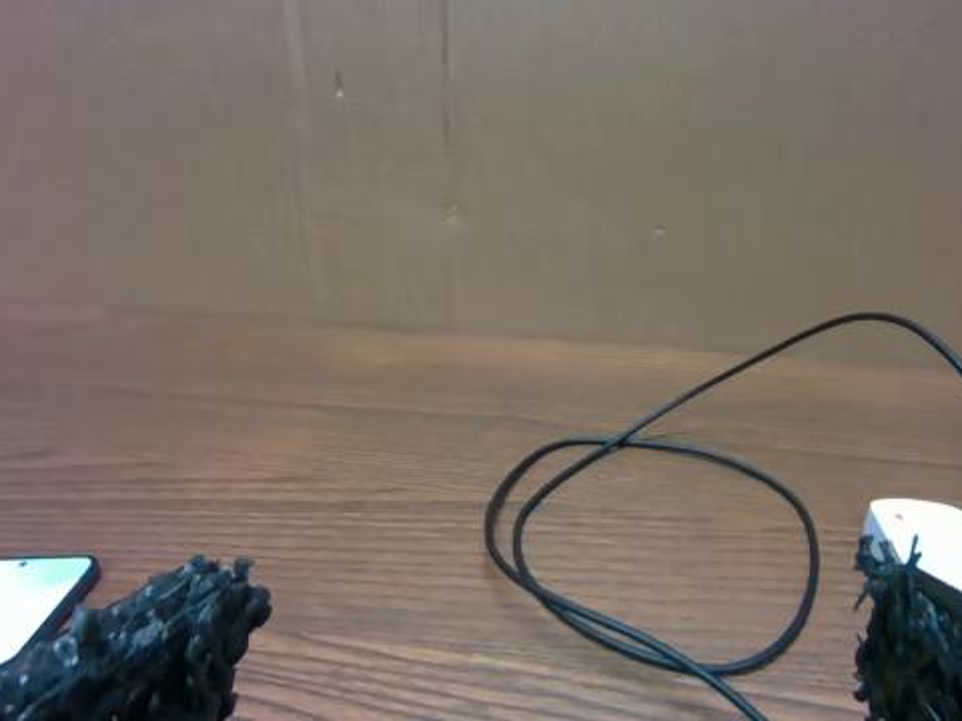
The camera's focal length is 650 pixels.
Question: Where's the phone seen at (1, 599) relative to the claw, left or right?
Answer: I'm going with left.

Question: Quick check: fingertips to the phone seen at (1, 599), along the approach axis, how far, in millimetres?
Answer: 165 millimetres or so.

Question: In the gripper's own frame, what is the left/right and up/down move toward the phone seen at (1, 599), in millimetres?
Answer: Move the gripper 278 millimetres to the left and 169 millimetres down.

